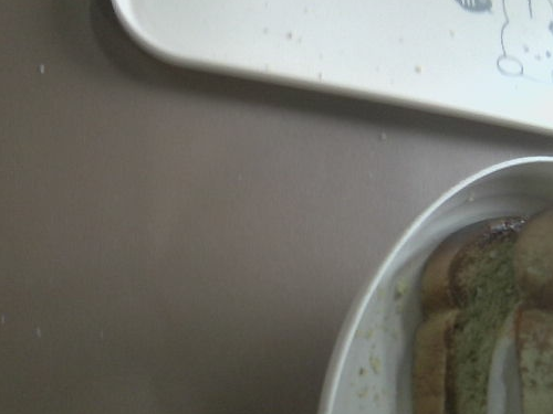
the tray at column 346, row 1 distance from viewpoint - 27.2 cm
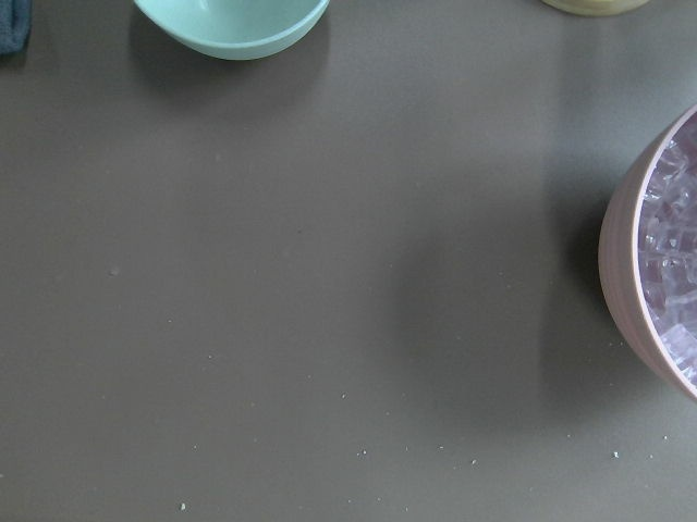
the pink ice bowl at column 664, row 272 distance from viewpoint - 30.7 cm
